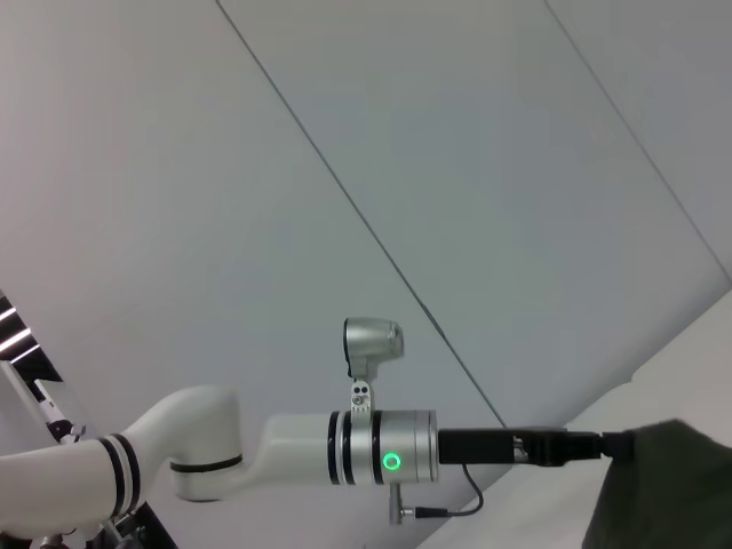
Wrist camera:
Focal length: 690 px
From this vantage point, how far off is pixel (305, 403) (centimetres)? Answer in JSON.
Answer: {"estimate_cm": 85.8}
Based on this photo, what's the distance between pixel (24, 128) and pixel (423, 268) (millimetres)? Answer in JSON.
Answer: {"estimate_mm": 507}
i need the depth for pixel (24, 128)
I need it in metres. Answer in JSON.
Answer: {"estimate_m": 0.815}
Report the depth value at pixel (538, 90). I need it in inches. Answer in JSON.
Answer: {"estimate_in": 37.4}
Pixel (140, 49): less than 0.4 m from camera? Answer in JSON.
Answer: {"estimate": false}
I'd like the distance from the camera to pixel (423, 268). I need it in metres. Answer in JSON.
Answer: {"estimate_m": 0.905}
